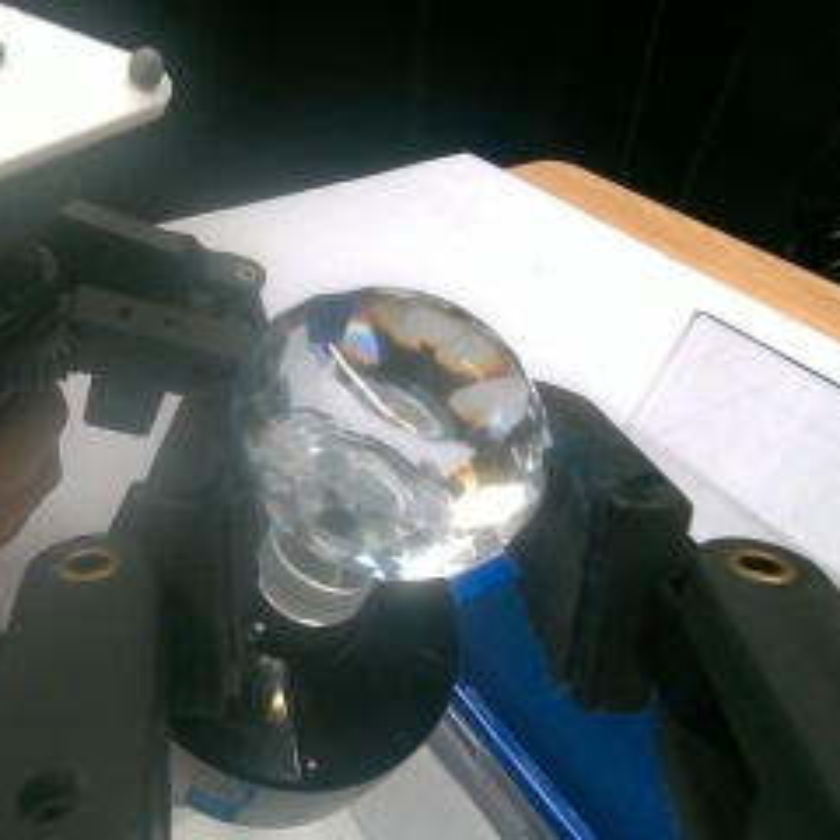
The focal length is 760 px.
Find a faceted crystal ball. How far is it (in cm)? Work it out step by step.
Location: (393, 428)
Opposite edges: (254, 468), (545, 426)
Apparent span = sqrt((545 - 254)^2 + (468 - 426)^2) = 294 px
True span ≈ 3.3 cm
Distance = focal length * true span / apparent span = 760 * 3.3 / 294 = 8.5 cm
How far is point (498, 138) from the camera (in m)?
1.502
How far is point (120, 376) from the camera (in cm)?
16.9
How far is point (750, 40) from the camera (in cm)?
120.4
